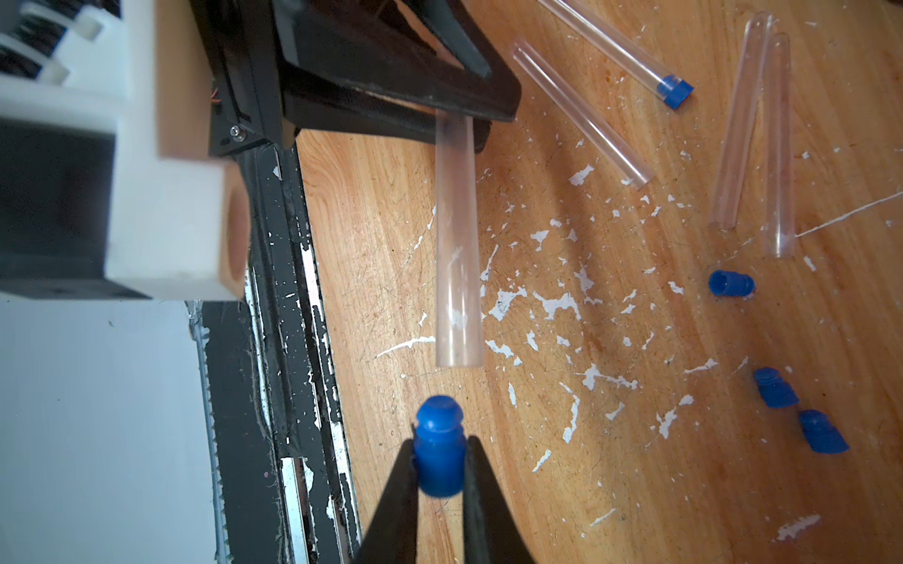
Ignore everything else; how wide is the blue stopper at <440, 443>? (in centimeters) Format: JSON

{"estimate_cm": 1.4}

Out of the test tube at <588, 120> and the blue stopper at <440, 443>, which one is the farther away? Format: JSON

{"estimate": "test tube"}

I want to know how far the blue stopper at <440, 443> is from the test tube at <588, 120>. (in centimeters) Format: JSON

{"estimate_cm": 25.4}

